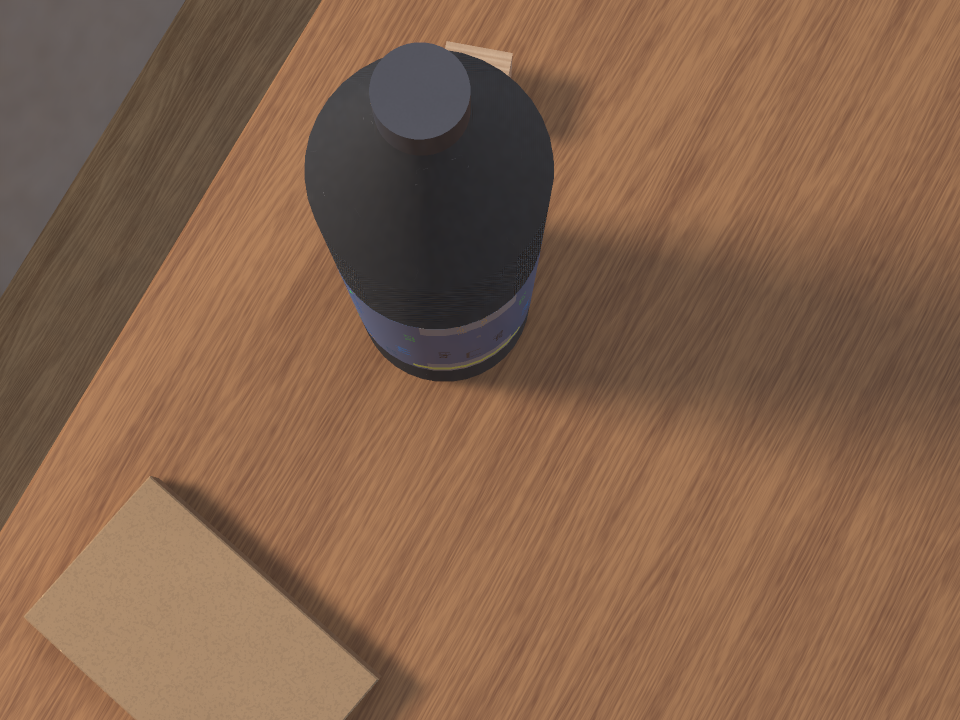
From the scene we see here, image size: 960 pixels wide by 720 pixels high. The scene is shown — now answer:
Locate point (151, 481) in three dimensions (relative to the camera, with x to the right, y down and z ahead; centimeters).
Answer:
(-16.2, 6.0, 67.7)

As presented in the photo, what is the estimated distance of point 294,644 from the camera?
0.665 meters

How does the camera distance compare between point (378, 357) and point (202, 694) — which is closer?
point (202, 694)

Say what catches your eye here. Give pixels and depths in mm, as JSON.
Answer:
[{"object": "bottle", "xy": [433, 205], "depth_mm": 442}]

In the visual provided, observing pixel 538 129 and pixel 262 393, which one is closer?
pixel 538 129

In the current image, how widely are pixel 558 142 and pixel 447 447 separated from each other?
172 millimetres

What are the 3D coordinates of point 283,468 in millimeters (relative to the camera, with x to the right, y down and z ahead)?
(-100, 55, 699)

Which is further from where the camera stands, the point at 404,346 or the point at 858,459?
the point at 858,459

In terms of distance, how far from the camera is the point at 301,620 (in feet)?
2.189

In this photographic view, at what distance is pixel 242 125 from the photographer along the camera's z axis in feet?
4.865

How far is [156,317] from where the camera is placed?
0.711 m

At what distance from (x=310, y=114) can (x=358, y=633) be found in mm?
272

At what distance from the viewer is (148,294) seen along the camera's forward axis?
713 millimetres

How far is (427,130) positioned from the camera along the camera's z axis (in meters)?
0.403

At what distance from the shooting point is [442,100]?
40.5 centimetres

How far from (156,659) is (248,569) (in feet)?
0.201

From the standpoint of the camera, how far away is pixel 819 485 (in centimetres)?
69.8

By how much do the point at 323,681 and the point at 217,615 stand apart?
6.1 centimetres
